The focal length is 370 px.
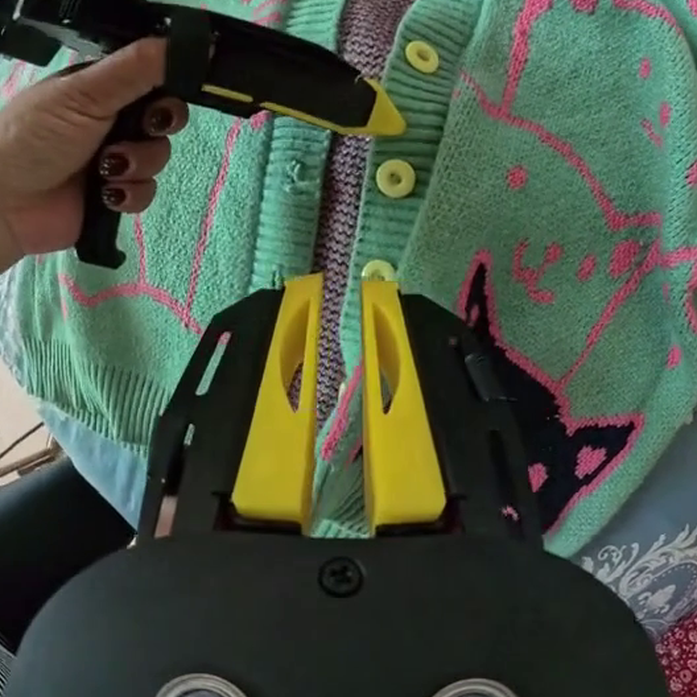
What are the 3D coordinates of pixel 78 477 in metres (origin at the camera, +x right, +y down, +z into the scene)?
(-0.324, 0.169, 0.370)

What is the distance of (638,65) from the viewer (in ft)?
0.458

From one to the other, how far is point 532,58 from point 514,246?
0.392ft

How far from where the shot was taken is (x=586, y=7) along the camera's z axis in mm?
136

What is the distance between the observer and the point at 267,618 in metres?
0.045

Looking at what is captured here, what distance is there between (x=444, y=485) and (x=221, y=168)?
258mm

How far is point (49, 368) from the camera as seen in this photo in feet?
1.061

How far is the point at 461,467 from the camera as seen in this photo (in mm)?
70

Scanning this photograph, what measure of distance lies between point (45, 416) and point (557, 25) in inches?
23.76

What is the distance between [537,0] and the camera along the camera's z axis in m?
0.146

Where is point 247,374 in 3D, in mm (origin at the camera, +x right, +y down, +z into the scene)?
(-23, 6, 84)

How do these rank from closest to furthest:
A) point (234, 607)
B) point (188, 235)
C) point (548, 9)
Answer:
point (234, 607)
point (548, 9)
point (188, 235)

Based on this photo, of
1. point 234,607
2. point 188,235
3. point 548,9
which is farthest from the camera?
point 188,235

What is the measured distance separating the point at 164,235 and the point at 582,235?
0.297 m

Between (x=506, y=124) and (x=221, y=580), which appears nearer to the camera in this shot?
(x=221, y=580)

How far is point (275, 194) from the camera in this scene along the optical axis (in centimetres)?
23.1

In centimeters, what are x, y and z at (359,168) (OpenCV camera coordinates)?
(0.8, -11.6, 21.9)

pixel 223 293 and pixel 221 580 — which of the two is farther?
pixel 223 293

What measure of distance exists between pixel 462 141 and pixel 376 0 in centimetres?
12.8

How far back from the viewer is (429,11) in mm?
165

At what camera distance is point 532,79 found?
0.166m

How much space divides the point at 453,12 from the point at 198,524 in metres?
0.278

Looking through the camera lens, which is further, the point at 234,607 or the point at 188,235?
the point at 188,235
